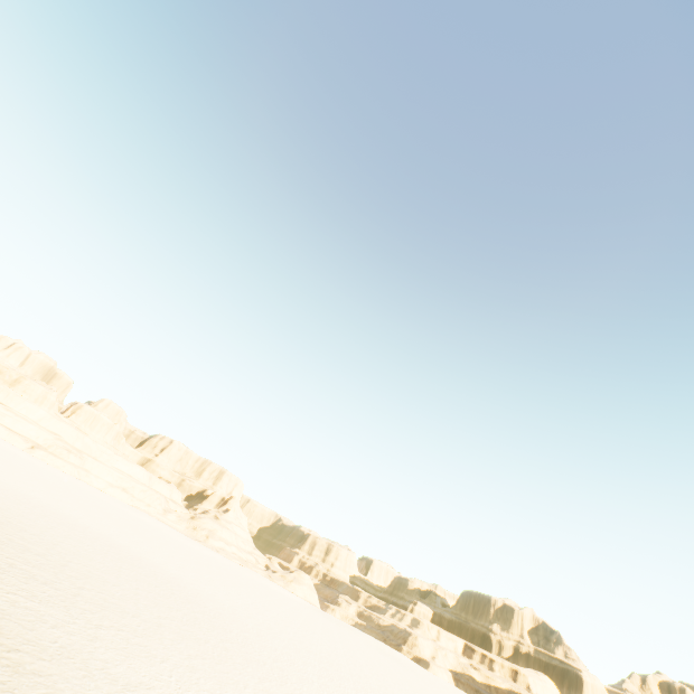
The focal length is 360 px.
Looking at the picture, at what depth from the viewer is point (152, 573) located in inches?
980

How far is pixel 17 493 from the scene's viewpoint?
27092 millimetres

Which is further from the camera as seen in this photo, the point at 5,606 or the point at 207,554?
the point at 207,554

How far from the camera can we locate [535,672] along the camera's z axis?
76.8m

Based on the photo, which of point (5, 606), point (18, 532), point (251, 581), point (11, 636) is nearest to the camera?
point (11, 636)

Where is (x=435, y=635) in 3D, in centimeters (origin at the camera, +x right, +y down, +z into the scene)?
(1983, 6418, 8047)

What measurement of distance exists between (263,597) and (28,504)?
112ft

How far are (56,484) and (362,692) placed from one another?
46.2 meters

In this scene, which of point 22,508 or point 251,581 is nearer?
point 22,508

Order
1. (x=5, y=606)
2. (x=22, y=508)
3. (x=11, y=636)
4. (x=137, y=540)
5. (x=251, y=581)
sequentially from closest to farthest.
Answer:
(x=11, y=636) < (x=5, y=606) < (x=22, y=508) < (x=137, y=540) < (x=251, y=581)

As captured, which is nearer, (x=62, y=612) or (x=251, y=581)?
(x=62, y=612)

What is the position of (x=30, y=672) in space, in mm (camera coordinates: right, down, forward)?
(-6859, 7049, 7926)

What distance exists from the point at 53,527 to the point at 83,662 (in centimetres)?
1737

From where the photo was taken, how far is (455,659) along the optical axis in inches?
2879

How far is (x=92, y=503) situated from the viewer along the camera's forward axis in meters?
48.5

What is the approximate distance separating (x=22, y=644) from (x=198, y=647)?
8610 mm

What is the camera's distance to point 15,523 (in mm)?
18748

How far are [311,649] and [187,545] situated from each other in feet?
147

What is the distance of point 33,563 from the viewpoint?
14448 mm

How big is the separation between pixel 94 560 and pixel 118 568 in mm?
1687

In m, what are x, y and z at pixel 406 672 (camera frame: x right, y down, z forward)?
(8.87, 48.11, 53.58)

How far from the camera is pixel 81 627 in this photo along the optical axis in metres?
11.3

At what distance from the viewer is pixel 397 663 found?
194ft
